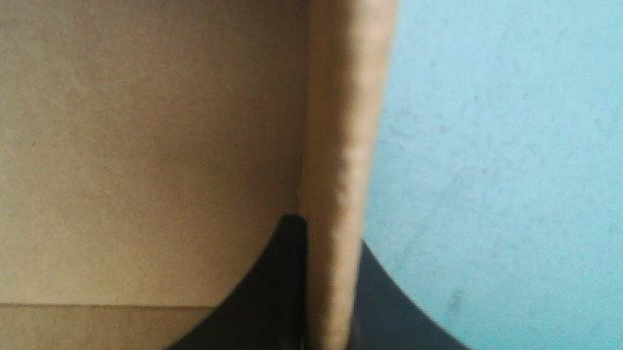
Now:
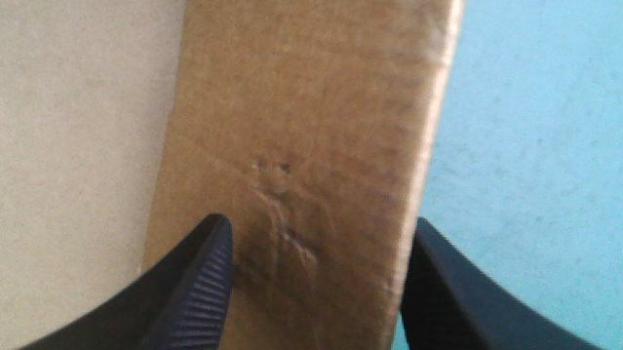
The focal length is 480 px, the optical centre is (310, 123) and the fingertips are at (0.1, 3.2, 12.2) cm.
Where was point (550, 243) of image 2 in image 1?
[497, 193]
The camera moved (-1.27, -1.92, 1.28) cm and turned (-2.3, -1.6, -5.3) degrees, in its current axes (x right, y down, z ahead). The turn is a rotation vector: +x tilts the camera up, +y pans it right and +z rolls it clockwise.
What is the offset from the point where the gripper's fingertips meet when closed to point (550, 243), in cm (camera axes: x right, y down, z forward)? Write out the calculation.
Same point in image 1: (497, 193)
Lens distortion: small
With the camera's turn undone = (497, 193) rotated by (2.3, 1.6, 5.3) degrees = (505, 192)
Parallax in y = 192 - 243 = -51 px
Pixels from centre = 192 - 123 = 69 px
Depth = (focal length * move down - pixels from centre * move ahead) / parallax = (480 * (-1.92) - 69 * 1.28) / (-51) = (-921.6 - 88.32) / (-51) = -1009.92 / (-51) = 19.8 cm
Right of the camera = (x - centre x) * depth / focal length = (550 - 310) * 19.8 / 480 = 9.9 cm
Down from the camera = (y - centre y) * depth / focal length = (243 - 123) * 19.8 / 480 = 5.0 cm
Offset = (right, down, depth) - fingertips = (9.9, 5.0, 19.8) - (0.1, 3.2, 12.2) = (9.8, 1.8, 7.6) cm
Would closing now pinch that exact spot? no
